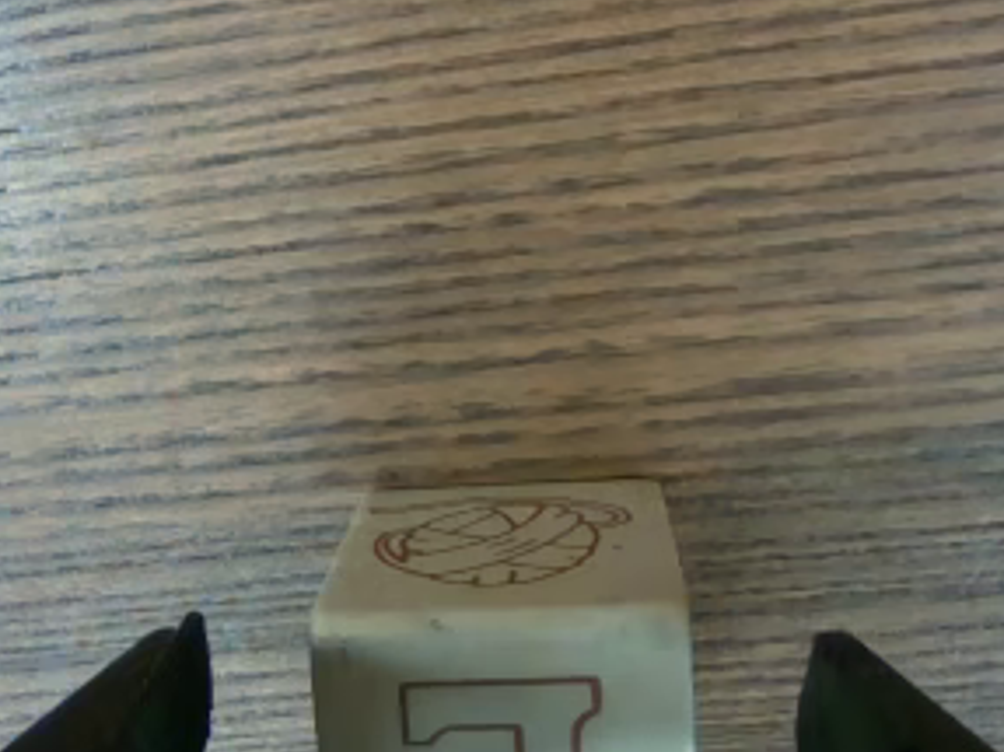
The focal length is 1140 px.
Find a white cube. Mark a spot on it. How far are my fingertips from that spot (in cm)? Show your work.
Where the fingertips would meet: pixel (501, 686), depth ≈ 9.5 cm
White cube: pixel (502, 627), depth ≈ 8.6 cm
Forward = object depth − fingertip depth = 8.6 − 9.5 = -0.9 cm
Right of the fingertips ≈ 0.0 cm
Down from the fingertips ≈ -0.8 cm
Total distance = √(forward² + right² + down²) = √((-0.9)² + 0.0² + (-0.8)²) = 1.2 cm
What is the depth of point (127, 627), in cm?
12.2
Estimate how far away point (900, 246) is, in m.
0.11
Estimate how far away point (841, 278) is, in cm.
11.2
